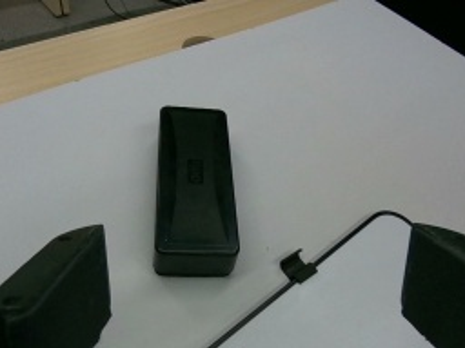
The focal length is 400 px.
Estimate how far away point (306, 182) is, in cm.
30.4
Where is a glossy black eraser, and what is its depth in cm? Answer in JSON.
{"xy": [197, 229], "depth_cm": 23.1}
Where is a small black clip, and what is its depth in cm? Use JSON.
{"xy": [298, 270], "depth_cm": 25.2}
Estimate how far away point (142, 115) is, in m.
0.319
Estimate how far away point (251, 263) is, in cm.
25.5
